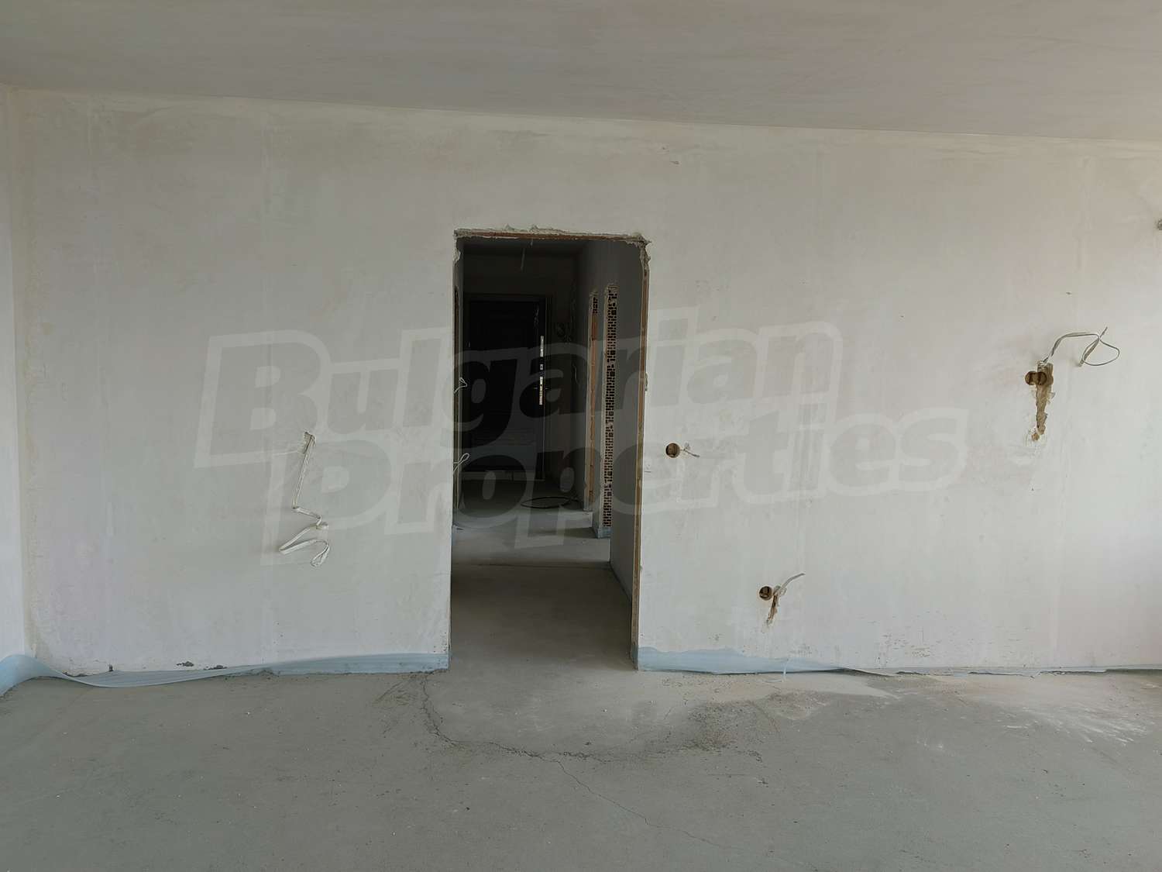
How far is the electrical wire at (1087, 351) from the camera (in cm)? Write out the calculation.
Edges: (1039, 362), (1120, 353)
True size ≈ 40.3 cm
Size in pixels = sqrt((1120 - 1039)^2 + (362 - 353)^2) = 81 px
Focal length ≈ 910 px
Depth = focal length * true size / size in pixels = 910 * 40.3 / 81 = 452.8 cm
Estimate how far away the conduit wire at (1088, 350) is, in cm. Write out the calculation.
Edges: (1040, 360), (1121, 351)
True size ≈ 40.0 cm
Size in pixels = sqrt((1121 - 1040)^2 + (360 - 351)^2) = 81 px
Depth = focal length * true size / size in pixels = 910 * 40.0 / 81 = 449.4 cm
